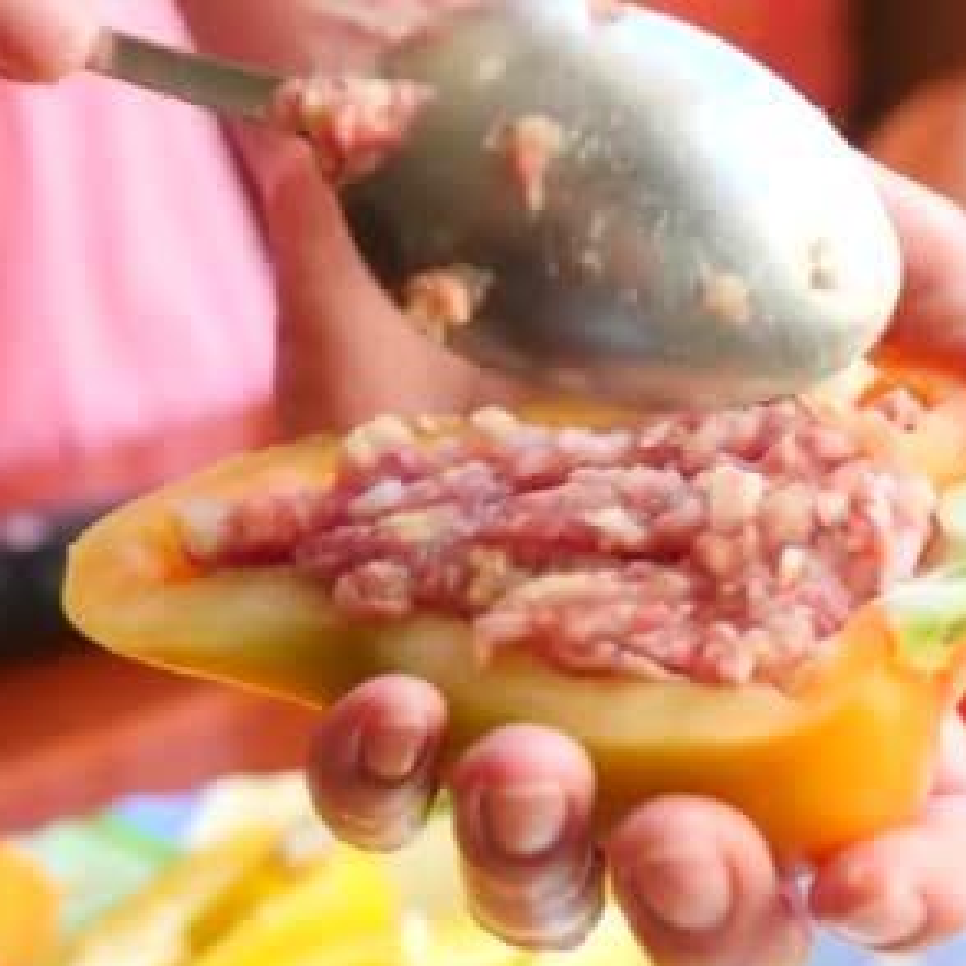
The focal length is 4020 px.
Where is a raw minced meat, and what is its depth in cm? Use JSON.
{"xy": [609, 533], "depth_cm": 49.2}
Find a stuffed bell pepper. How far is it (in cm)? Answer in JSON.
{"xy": [606, 583], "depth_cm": 48.9}
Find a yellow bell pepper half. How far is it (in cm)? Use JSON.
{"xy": [625, 727], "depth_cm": 47.3}
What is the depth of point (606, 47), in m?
0.48
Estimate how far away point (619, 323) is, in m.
0.48
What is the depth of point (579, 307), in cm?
48.4
